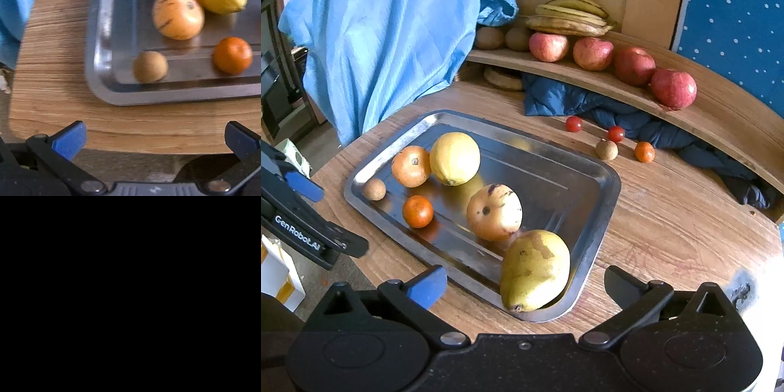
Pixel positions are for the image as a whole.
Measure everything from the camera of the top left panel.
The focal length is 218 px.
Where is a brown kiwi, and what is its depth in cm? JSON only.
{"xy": [150, 66], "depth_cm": 18.5}
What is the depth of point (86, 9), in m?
0.23
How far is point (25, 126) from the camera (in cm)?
19.9
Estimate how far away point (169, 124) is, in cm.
19.0
